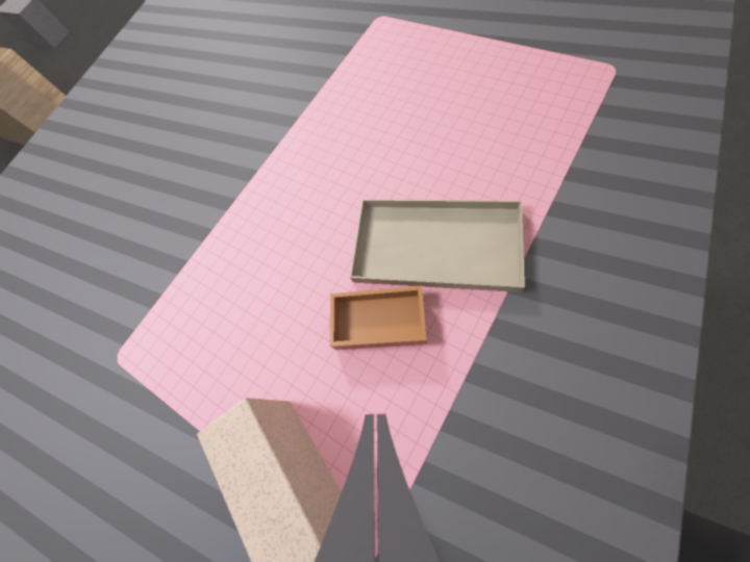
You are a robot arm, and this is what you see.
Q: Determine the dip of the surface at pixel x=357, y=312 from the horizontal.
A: about 0 deg
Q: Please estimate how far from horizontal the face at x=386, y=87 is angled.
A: about 0 deg
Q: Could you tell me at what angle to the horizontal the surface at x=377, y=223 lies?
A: about 0 deg
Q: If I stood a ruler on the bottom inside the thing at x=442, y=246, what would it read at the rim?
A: about 1.2 centimeters
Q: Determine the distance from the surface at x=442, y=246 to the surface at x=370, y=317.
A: about 9.8 centimeters
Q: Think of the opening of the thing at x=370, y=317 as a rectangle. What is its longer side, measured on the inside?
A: about 7.6 centimeters
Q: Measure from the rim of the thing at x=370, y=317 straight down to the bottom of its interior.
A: about 1.7 centimeters
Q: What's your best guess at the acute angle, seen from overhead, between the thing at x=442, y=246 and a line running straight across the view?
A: about 7 deg
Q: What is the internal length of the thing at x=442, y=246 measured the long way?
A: about 15.1 centimeters
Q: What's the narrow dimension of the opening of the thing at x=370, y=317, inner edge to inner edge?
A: about 4.1 centimeters
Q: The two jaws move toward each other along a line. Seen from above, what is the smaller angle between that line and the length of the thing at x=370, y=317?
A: about 1 deg
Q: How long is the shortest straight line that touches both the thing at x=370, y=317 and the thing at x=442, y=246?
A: about 0.6 centimeters
